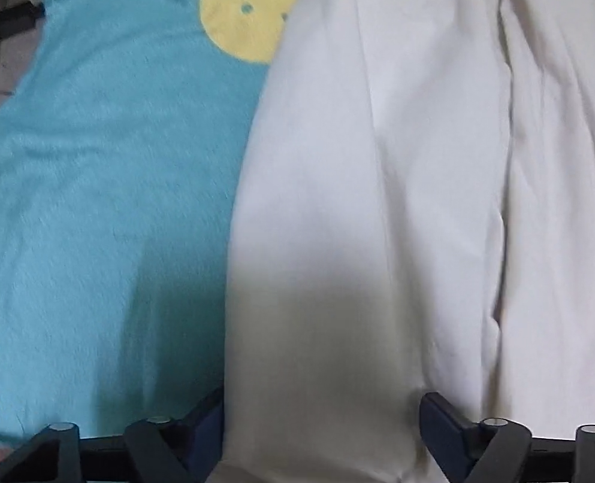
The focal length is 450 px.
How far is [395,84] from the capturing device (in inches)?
7.75

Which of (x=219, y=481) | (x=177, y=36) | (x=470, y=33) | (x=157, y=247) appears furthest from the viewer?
(x=470, y=33)

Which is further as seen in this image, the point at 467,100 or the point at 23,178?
the point at 467,100

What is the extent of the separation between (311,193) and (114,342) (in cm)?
9.2

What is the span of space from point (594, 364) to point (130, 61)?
0.867 ft

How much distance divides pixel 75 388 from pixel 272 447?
0.08 metres

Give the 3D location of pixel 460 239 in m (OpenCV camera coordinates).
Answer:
(0.065, -0.002, 0.171)

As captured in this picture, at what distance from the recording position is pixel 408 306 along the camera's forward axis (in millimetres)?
163

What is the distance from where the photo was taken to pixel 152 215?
167mm

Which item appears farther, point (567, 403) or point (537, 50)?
point (537, 50)

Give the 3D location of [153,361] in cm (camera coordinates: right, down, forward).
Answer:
(-5.5, 4.4, 15.6)

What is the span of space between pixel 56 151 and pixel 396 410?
0.18 metres

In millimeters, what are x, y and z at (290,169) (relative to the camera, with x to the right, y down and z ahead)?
(-3, -27, 165)

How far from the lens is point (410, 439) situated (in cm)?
14.8

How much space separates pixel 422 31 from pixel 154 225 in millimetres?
164

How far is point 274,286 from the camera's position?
154 mm

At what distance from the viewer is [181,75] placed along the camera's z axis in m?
0.18

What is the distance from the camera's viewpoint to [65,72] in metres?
0.19

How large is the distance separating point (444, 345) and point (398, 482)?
5.6cm

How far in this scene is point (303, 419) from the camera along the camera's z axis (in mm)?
144

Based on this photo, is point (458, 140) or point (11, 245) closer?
point (11, 245)

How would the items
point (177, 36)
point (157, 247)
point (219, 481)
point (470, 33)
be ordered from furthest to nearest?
point (470, 33) → point (177, 36) → point (157, 247) → point (219, 481)

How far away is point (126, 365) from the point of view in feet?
0.51
